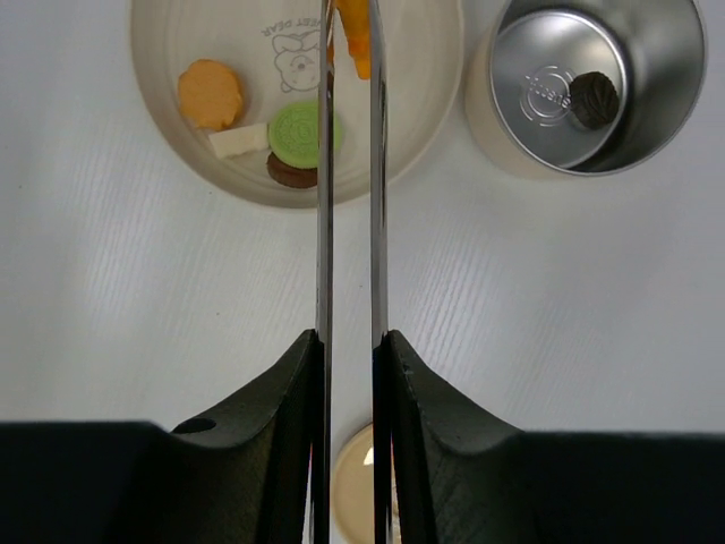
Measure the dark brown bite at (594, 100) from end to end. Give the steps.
Physical size ≈ 3.5 cm
Endpoints: (583, 75), (605, 125)
Size in the image = √((605 - 583)² + (125 - 75)²) = 55 px
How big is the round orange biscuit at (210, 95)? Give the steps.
Physical size ≈ 4.0 cm
Endpoints: (210, 60), (210, 128)
Size in the image = 128 - 60 = 68 px
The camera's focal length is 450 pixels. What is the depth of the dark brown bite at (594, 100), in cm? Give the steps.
Distance from the camera = focal length · physical size / size in the image = 450 · 3.5 / 55 = 28.6 cm
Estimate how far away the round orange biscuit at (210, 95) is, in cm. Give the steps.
Distance from the camera = focal length · physical size / size in the image = 450 · 4.0 / 68 = 26.5 cm
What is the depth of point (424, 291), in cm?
30.9
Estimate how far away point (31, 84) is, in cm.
28.2
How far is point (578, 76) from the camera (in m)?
0.283
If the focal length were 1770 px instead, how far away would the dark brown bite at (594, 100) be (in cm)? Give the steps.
Distance from the camera = focal length · physical size / size in the image = 1770 · 3.5 / 55 = 112.6 cm
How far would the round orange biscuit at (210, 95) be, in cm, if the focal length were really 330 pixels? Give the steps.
Distance from the camera = focal length · physical size / size in the image = 330 · 4.0 / 68 = 19.4 cm
